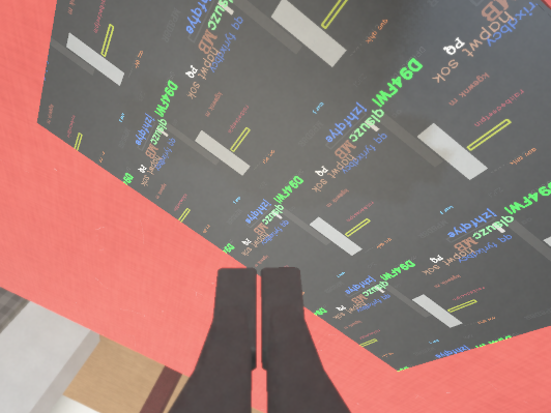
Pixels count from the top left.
<question>Out of the book located at <347, 130> and the surface at <15, 264>, which is closer in?</question>
<answer>The book located at <347, 130>.</answer>
<question>What depth does the camera see the surface at <263, 90> at? A rough figure will do. Don't use digits.</question>
<answer>Six inches.</answer>
<question>Tell me the distance between the book located at <347, 130> and the surface at <21, 24>. A rough figure will do. Don't use digits.</question>
<answer>Six inches.</answer>
<question>depth of the surface at <493, 389>
A rough figure will do. Don't use digits.</question>
<answer>Ten inches.</answer>
<question>Find the depth of the surface at <21, 24>. A rough figure will do. Don't use digits.</question>
<answer>Seven inches.</answer>
<question>What's the length of the vector from the surface at <550, 352> to the surface at <263, 90>? A rough figure will do. Don't use digits.</question>
<answer>Eight inches.</answer>
